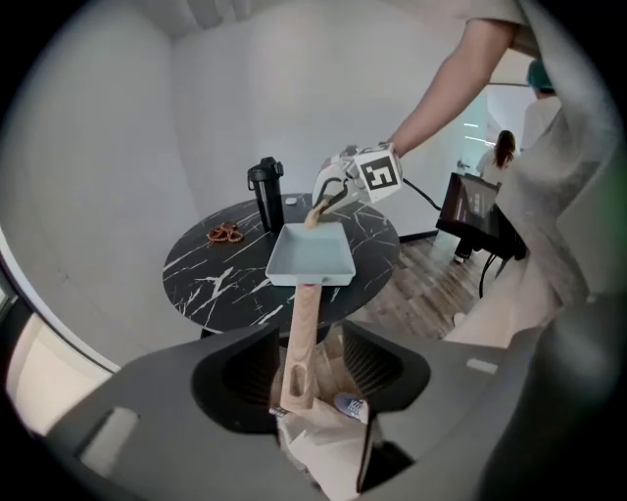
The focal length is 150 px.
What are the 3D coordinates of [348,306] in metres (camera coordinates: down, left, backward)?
(0.095, -0.059, -0.233)

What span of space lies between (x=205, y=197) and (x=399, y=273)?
1.658 metres

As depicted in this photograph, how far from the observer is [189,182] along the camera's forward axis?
0.813 m

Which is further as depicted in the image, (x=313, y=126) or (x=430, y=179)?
(x=430, y=179)

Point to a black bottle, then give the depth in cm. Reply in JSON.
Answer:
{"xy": [266, 191], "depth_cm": 38.3}

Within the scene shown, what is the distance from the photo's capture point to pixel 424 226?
145.0 centimetres

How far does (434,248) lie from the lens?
4.562 feet

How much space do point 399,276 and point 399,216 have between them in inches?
23.31

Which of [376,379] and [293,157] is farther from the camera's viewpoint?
[293,157]

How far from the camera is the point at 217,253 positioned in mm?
373

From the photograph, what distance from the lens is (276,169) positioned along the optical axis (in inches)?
14.17

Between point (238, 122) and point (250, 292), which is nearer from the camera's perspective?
point (250, 292)

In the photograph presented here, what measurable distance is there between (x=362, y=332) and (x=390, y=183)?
235 mm

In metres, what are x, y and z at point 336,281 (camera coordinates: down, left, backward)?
(0.056, -0.041, -0.255)

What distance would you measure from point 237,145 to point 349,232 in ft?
3.058

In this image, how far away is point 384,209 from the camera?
1238 mm

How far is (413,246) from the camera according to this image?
1.453m

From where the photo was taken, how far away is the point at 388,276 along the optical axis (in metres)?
0.280
